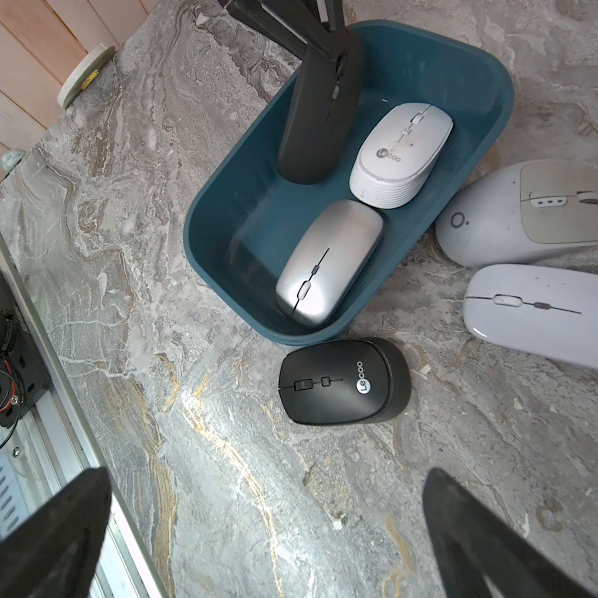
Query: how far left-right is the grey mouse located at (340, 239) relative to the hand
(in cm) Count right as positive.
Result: 5.8
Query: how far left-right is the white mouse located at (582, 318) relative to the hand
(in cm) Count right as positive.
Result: 19.6
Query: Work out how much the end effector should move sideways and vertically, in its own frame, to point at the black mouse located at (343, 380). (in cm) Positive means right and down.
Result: [5.3, 7.3]
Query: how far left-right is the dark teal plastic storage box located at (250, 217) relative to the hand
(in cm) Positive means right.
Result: -2.0
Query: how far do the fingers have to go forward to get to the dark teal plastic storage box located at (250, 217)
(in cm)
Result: 26.9
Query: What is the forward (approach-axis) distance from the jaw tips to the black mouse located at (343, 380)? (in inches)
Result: 5.1
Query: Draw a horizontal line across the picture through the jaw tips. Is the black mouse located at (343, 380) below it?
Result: no
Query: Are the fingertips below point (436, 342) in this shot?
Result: yes
